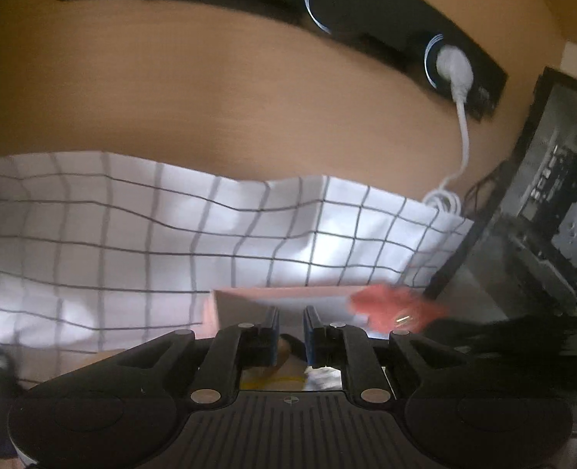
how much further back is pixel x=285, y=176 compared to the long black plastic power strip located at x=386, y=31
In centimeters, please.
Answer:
8.8 centimetres.
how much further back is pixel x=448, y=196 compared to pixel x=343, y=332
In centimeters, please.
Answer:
22.4 centimetres.
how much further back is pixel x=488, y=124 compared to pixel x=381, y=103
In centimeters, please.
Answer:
4.9 centimetres.
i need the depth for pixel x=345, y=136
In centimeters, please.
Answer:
28.6 centimetres.
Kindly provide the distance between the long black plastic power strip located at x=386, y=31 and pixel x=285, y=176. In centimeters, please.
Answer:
17.8 centimetres.
